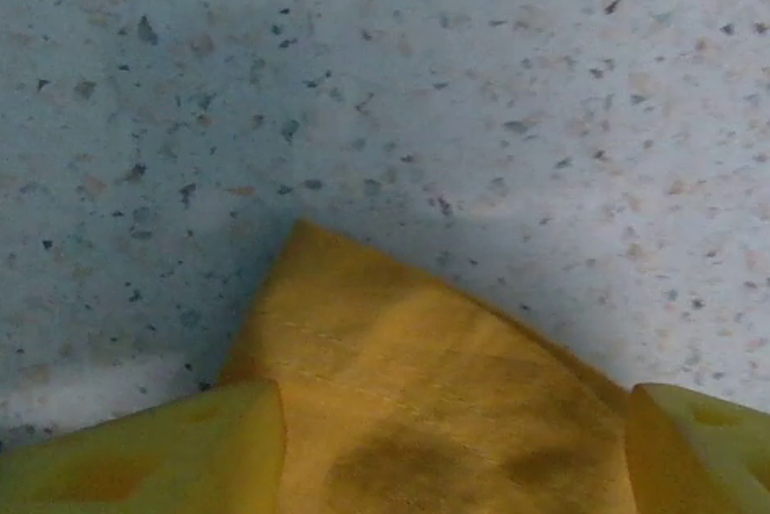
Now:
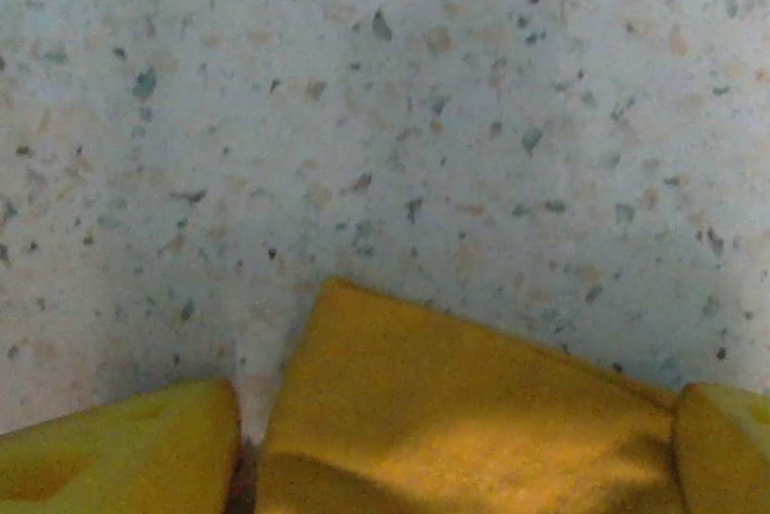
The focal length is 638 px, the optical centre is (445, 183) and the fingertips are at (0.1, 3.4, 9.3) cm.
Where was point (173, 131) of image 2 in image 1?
out of view
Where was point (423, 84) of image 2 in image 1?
[190, 82]
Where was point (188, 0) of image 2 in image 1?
out of view
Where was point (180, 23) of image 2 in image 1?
out of view
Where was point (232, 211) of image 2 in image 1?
[1, 206]
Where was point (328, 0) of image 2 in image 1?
[92, 6]
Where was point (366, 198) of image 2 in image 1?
[140, 186]
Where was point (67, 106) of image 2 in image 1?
out of view
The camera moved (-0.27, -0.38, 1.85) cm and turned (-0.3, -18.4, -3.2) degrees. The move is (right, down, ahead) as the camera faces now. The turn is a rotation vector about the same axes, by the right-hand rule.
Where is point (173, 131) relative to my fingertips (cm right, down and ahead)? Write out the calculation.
Same point in image 1: out of view, so can't triangulate
Depth ≈ 8.8 cm
Right of the camera = (x - centre x) × depth / focal length = (173 - 445) × 8.8 / 638 = -3.8 cm
Down from the camera = (y - centre y) × depth / focal length = (131 - 183) × 8.8 / 638 = -0.7 cm
Offset = (right, down, depth) - fingertips = (-3.8, -0.7, 8.8) - (0.1, 3.4, 9.3) = (-3.9, -4.1, -0.5) cm
If I closed now, would that point be between the fingertips? no
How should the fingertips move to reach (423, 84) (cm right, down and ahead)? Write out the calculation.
Same point in image 1: (190, 82)
Lens distortion: small, but the shift is too small to rely on once the turn is undone
Depth ≈ 8.7 cm
Right of the camera = (x - centre x) × depth / focal length = (423 - 445) × 8.7 / 638 = -0.3 cm
Down from the camera = (y - centre y) × depth / focal length = (84 - 183) × 8.7 / 638 = -1.3 cm
Offset = (right, down, depth) - fingertips = (-0.3, -1.3, 8.7) - (0.1, 3.4, 9.3) = (-0.4, -4.7, -0.6) cm
If I closed now, would that point be between the fingertips? no
